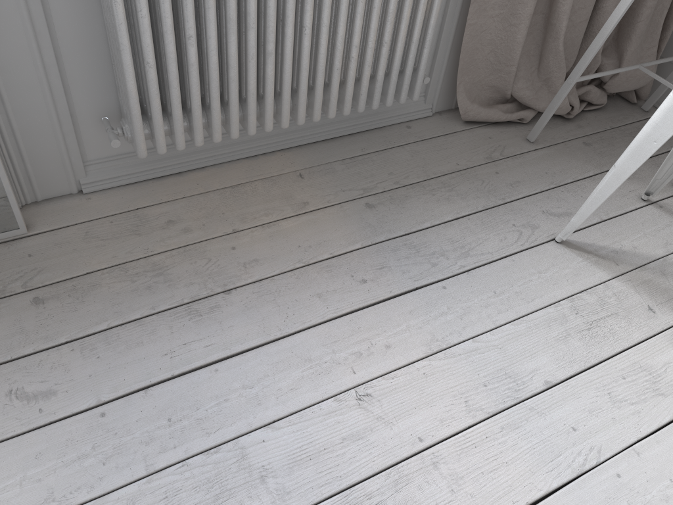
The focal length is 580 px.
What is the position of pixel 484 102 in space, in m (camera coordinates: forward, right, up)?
(1.94, 0.49, 0.49)

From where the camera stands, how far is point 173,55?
4.19 ft

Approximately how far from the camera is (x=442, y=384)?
4.01 feet

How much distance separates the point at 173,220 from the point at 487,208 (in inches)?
33.8

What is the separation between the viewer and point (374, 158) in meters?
1.76

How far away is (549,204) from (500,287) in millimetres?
398

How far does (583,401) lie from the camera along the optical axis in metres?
1.23

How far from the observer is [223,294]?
1.33 metres

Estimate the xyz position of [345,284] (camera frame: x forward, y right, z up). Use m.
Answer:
(1.39, 0.02, -0.08)

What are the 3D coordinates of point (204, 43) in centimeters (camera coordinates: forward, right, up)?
(133, -30, 47)

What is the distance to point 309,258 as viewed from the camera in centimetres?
144

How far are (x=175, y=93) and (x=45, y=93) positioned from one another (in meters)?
0.28

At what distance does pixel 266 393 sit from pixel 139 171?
0.75m

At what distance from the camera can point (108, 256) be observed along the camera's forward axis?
4.51 ft

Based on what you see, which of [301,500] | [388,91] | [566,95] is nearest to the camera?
[301,500]

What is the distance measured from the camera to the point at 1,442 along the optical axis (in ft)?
3.45

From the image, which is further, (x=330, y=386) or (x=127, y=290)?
(x=127, y=290)

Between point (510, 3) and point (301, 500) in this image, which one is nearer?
point (301, 500)

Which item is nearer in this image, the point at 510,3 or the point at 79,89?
the point at 79,89

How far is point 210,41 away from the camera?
4.26 ft

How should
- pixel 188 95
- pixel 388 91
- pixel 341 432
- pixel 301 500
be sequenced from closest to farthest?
1. pixel 301 500
2. pixel 341 432
3. pixel 188 95
4. pixel 388 91

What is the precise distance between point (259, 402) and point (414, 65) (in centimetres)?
106

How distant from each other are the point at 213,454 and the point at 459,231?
33.9 inches
